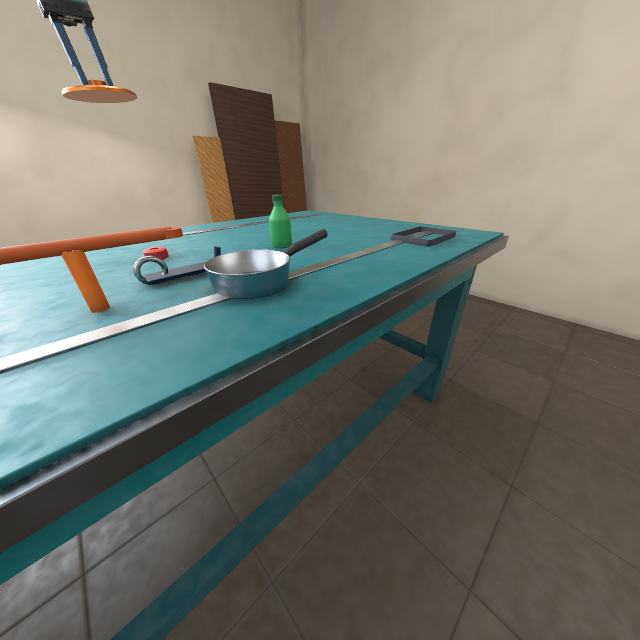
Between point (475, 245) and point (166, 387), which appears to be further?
point (475, 245)

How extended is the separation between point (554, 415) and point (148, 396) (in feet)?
5.446

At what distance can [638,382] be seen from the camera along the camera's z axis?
1.400 metres

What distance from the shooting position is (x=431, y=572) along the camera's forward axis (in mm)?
753

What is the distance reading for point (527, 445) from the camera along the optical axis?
3.586 ft

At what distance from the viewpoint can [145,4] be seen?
1948 mm

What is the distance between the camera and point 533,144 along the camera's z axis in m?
1.782

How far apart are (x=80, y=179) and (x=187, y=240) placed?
1.986m

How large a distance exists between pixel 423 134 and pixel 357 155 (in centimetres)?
75.2

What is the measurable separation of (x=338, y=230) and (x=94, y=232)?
236.2 centimetres

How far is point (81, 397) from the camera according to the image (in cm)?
27.1

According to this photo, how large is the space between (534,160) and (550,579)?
2.324 m

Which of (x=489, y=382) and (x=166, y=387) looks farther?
(x=489, y=382)

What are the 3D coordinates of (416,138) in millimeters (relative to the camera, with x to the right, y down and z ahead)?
(872, -1641, 2307)

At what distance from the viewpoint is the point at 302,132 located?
3174mm

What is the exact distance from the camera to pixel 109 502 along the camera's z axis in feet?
0.977

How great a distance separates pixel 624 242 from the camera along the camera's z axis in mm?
1639

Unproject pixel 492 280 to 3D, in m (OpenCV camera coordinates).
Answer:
(1.528, -0.350, 2.261)

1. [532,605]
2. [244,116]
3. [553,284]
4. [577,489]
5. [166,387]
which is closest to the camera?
[166,387]

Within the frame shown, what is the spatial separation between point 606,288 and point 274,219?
2350 millimetres

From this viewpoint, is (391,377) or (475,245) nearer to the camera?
(475,245)

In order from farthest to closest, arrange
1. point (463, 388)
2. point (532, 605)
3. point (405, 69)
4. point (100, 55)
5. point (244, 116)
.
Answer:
1. point (244, 116)
2. point (405, 69)
3. point (463, 388)
4. point (532, 605)
5. point (100, 55)

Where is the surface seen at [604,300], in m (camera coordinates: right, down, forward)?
(2.003, -0.137, 1.796)
